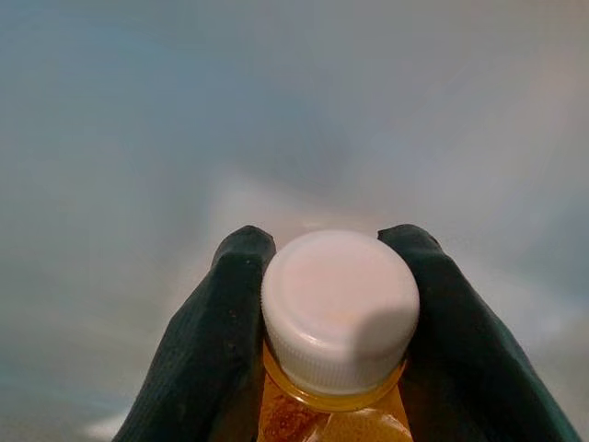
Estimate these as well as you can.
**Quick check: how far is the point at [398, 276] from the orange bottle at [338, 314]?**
0.014 m

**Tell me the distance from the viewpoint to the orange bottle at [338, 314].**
0.062 m

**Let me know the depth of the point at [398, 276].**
0.067 m

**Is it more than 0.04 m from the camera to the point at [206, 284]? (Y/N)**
Y

